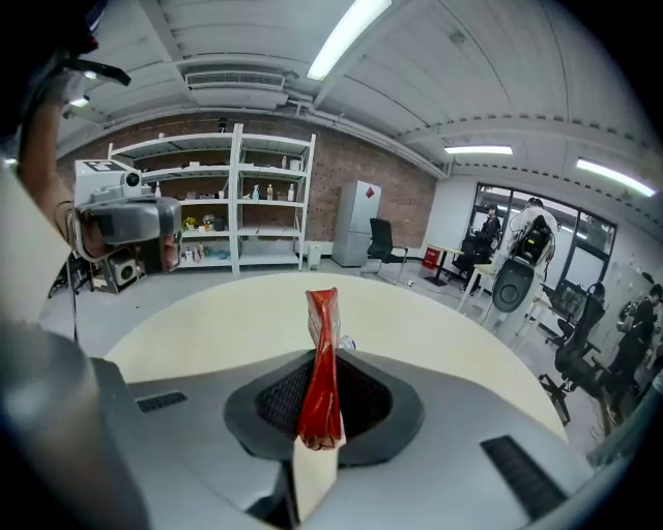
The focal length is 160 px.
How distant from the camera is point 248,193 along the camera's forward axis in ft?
7.484

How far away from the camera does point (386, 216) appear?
11.738ft

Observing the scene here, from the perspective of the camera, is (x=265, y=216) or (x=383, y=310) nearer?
(x=383, y=310)

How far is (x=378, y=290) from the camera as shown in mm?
568

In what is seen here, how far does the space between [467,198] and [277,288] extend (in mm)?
5099

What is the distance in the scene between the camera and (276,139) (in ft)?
5.394

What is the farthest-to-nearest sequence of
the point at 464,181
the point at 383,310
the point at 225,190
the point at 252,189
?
the point at 464,181 > the point at 252,189 > the point at 225,190 > the point at 383,310

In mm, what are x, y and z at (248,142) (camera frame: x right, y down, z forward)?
(-1121, -1800, 1674)

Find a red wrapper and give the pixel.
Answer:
(322, 363)

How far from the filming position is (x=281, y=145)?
1855mm

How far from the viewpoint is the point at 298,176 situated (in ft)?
6.762

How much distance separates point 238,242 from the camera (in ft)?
7.540

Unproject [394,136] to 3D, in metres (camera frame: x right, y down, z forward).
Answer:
(1.474, -3.061, 2.740)

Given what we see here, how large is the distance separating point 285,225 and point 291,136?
161.4 cm

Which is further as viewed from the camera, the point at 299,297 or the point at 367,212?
the point at 367,212

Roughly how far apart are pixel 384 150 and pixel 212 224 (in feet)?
12.064

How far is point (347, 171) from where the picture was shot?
2808 millimetres

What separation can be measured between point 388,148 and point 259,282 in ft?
12.354
